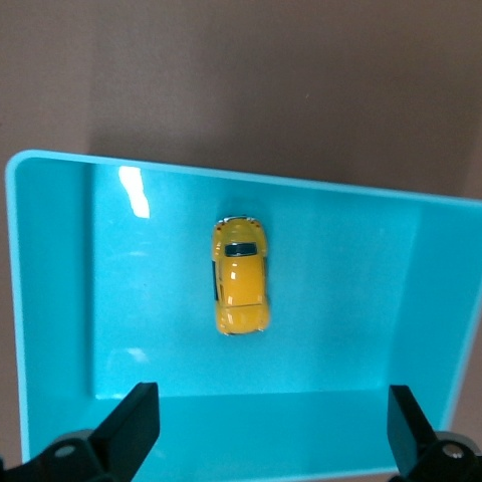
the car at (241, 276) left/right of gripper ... left
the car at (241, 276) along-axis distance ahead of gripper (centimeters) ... 15.3
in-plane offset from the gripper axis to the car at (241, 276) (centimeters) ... left by 3.7 / up by 2.4
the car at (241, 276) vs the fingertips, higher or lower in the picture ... higher
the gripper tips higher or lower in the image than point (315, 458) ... higher
